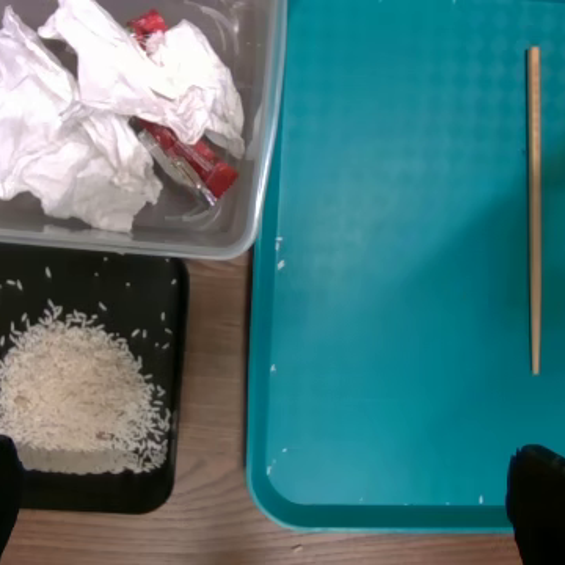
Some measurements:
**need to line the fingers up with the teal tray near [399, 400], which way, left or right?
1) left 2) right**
2

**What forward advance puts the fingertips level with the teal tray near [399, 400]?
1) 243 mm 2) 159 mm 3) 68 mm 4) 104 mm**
1

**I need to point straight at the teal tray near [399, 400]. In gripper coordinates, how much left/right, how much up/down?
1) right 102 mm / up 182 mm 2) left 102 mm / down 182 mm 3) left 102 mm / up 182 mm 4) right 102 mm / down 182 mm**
4

